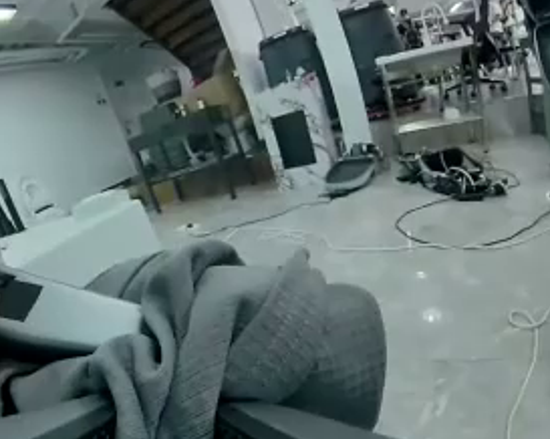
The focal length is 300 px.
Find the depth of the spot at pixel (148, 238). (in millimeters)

554 millimeters.

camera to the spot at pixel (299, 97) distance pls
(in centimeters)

220.0 centimeters.

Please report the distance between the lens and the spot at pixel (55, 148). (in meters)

3.319 meters.

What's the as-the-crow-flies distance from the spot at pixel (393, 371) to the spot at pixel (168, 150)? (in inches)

120.8 inches.

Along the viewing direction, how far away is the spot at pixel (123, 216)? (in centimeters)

50.5 centimeters.

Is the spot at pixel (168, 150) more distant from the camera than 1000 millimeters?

Yep.

